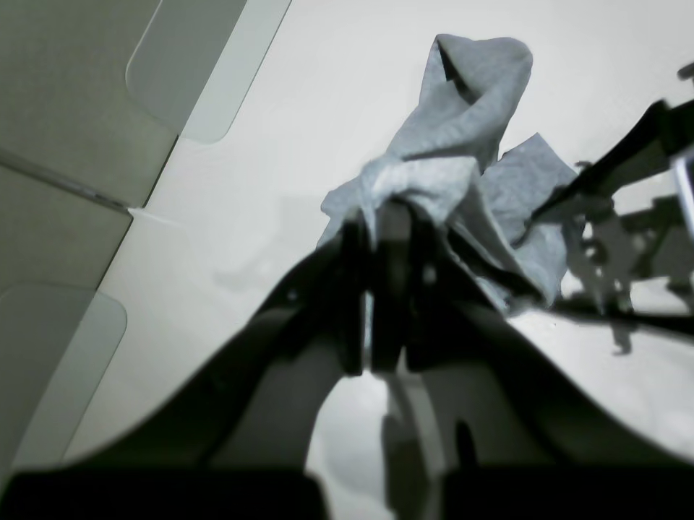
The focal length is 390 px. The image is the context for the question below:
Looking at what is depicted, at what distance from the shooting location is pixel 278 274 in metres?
0.455

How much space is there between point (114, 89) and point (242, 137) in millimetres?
137

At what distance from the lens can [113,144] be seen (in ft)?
1.497

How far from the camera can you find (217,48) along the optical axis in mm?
522

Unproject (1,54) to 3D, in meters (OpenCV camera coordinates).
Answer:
(-0.280, -0.167, 0.339)

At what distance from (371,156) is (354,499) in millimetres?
365

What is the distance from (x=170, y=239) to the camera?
50.7cm

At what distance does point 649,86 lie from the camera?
1.272 feet

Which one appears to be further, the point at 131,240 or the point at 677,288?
the point at 131,240

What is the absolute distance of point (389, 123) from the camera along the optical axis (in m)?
0.453

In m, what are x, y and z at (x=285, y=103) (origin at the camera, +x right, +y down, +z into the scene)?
(-0.074, -0.194, 0.496)

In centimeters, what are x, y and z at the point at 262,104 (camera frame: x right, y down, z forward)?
(-10.5, -19.5, 50.4)

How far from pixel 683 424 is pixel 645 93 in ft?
1.089

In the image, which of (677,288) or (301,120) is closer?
(677,288)

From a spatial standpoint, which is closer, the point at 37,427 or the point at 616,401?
the point at 616,401

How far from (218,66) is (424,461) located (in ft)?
1.760

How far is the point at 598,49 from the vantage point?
1.335 ft

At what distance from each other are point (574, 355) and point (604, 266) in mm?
91

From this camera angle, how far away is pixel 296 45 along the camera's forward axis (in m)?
0.506

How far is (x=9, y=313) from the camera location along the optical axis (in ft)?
1.425

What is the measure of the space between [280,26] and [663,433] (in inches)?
24.51
